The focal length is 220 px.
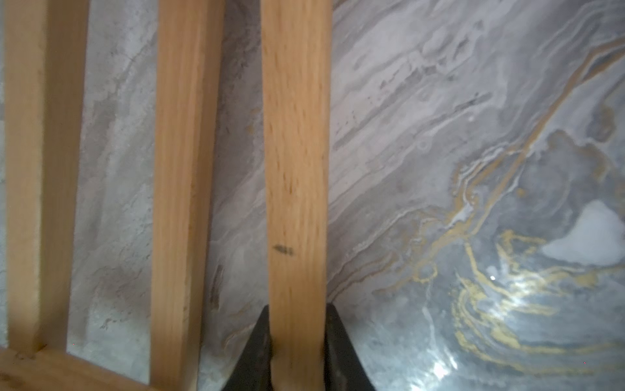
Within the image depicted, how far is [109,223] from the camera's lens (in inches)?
5.14

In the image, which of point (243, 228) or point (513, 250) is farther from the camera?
point (243, 228)

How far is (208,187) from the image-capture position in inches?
3.91

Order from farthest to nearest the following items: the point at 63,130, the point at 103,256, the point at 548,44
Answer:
the point at 103,256
the point at 63,130
the point at 548,44

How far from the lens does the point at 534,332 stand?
3.07 inches

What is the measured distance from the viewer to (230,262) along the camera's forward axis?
11.1cm

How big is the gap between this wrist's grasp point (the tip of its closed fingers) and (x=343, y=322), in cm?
1.9

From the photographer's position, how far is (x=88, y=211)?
5.31 inches

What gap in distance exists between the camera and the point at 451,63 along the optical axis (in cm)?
7.8

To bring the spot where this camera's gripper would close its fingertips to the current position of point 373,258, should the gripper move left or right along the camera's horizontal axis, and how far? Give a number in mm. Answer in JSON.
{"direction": "right", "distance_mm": 30}

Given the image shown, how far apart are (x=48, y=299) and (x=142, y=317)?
45 mm

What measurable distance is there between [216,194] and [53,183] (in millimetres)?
80

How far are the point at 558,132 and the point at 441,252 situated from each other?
0.05m

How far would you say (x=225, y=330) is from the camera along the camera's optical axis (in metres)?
0.12

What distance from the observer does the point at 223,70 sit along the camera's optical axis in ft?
0.33

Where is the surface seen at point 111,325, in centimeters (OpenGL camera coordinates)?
(-12.0, -7.9, -13.9)

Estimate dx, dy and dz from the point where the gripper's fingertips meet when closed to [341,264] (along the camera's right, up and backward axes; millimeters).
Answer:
(17, 22, 0)

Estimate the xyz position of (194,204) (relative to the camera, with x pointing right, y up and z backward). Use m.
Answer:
(-0.044, -0.005, -0.091)

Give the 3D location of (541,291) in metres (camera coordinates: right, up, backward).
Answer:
(0.085, -0.032, -0.076)

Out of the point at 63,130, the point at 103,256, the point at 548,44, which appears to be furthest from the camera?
the point at 103,256

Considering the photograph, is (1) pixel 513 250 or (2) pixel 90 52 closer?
(1) pixel 513 250

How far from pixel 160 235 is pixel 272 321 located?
0.06m

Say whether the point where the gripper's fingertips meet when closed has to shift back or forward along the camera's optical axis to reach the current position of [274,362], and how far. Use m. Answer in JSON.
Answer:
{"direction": "back", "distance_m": 0.020}

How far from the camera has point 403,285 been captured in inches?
3.50

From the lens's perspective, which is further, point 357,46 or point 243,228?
point 243,228

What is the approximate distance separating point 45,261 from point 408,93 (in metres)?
0.18

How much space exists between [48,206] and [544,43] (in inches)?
8.30
